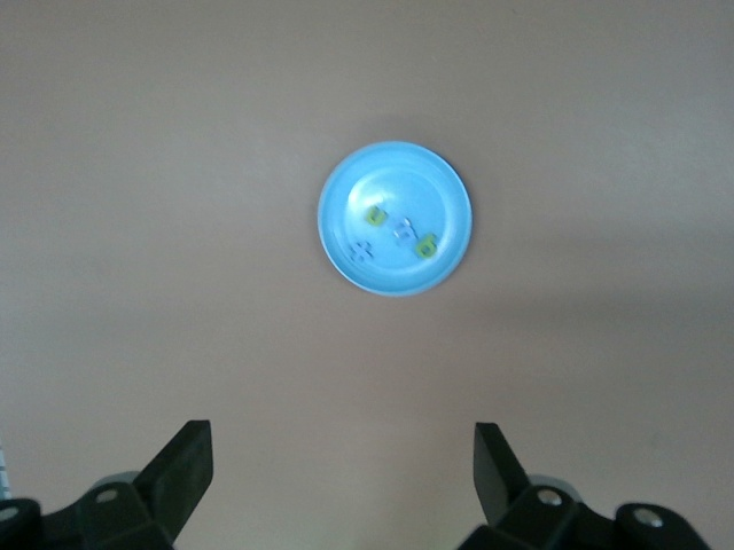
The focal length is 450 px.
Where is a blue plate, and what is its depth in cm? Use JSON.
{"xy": [393, 206], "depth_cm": 59.8}
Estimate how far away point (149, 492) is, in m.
0.114
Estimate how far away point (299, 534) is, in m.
0.707
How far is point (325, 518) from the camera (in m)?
0.697
